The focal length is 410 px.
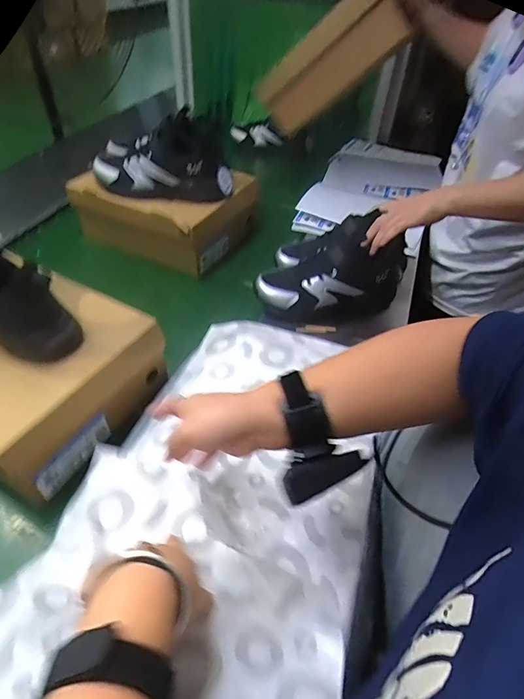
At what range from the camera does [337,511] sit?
1.397ft

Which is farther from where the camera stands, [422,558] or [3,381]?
[3,381]

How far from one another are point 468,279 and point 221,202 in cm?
50.1

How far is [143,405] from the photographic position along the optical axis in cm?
57.7

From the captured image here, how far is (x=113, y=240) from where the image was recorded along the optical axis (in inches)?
30.95

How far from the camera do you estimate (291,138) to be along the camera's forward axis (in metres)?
1.089

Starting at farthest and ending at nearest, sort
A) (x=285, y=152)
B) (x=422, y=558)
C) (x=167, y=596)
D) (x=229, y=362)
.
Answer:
(x=285, y=152)
(x=229, y=362)
(x=422, y=558)
(x=167, y=596)

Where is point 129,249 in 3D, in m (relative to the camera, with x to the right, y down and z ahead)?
(-0.255, -0.193, 0.787)

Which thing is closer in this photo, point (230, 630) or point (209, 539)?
point (230, 630)

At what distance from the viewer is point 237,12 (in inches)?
36.61

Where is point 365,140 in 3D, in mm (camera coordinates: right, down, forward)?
(279, -564, 1102)

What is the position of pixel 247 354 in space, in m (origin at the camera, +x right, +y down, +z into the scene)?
(-0.021, 0.007, 0.577)

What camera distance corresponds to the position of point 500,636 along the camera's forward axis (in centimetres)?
18.3

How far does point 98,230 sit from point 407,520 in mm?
709

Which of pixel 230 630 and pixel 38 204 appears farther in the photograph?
pixel 38 204

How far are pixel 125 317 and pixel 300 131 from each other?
796 millimetres

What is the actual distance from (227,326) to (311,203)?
52.9cm

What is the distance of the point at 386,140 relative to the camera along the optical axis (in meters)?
1.124

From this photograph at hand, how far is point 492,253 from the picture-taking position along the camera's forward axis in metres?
0.748

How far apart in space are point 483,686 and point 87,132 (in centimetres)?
135.7

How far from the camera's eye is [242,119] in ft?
3.807

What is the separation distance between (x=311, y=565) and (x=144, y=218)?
0.600 metres

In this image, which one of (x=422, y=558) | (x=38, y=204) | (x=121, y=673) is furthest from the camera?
(x=38, y=204)
